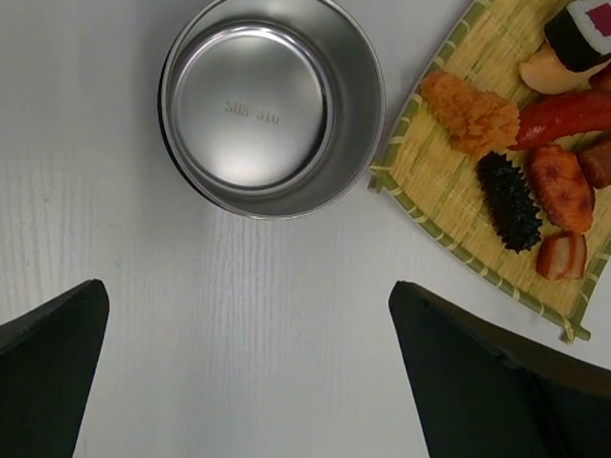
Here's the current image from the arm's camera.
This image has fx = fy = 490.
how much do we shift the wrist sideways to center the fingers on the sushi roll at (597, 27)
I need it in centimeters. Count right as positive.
21.8

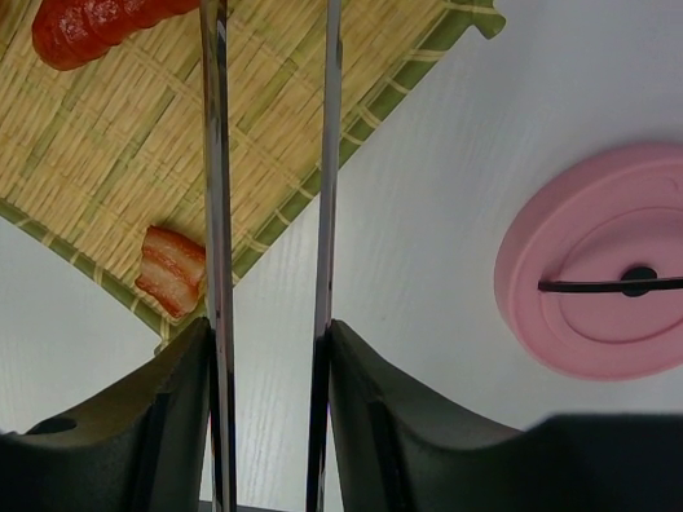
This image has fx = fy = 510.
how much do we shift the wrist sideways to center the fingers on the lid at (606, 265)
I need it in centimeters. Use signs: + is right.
16.1

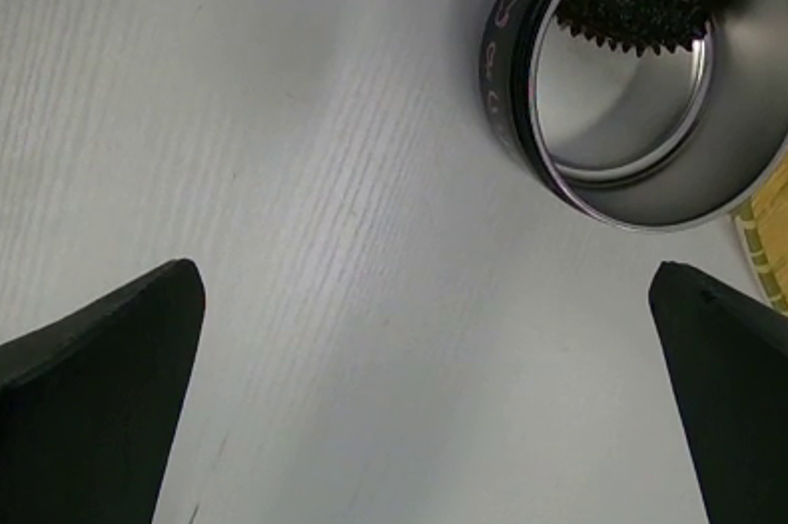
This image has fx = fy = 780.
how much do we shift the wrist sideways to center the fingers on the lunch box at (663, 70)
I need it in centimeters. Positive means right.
9.9

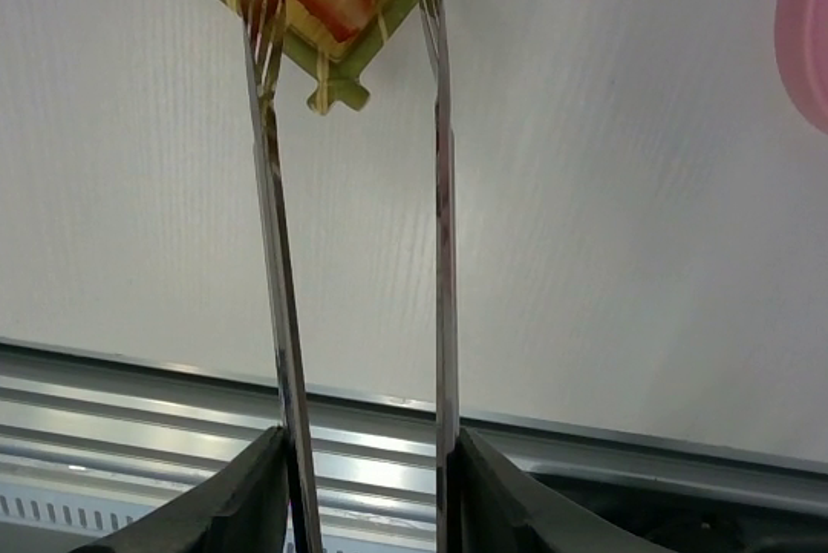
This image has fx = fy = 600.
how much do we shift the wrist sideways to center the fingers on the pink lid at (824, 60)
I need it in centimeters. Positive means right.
16.5

